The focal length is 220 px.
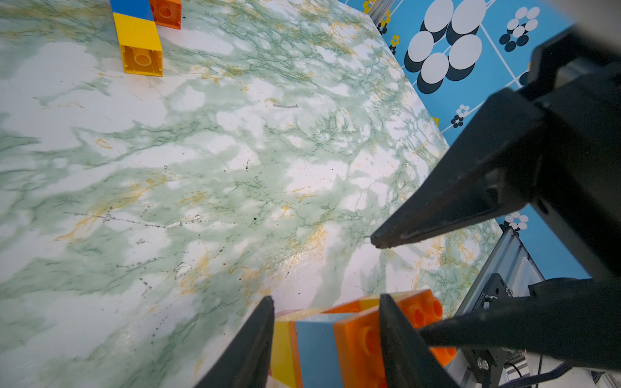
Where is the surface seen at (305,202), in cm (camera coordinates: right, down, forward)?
(-0.5, 0.8, 27.1)

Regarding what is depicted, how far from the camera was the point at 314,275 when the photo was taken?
0.786ft

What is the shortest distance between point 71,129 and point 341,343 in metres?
0.250

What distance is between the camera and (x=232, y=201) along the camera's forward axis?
227mm

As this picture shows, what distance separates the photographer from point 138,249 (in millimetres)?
178

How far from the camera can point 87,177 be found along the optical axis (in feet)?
0.588

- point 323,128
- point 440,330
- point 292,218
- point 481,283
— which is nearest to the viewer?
point 440,330

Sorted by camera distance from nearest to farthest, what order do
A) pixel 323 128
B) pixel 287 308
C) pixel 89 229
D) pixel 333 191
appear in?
pixel 89 229, pixel 287 308, pixel 333 191, pixel 323 128

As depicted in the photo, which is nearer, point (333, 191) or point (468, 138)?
point (468, 138)

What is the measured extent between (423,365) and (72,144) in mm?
264

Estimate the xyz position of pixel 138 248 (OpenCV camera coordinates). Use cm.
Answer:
(-13.2, 3.9, 17.8)

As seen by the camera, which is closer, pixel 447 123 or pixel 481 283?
pixel 481 283

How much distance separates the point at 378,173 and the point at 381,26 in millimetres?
645

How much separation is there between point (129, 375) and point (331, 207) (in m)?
0.218

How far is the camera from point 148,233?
18.5cm

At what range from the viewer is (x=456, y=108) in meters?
0.608

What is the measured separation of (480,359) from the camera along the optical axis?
0.298 meters

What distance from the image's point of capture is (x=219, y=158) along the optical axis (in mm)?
238

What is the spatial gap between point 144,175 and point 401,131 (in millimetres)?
455

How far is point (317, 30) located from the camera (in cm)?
45.8

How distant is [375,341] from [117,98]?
0.278m

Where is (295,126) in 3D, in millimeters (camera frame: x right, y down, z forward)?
(-20, -92, 313)

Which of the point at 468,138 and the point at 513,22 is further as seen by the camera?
the point at 513,22
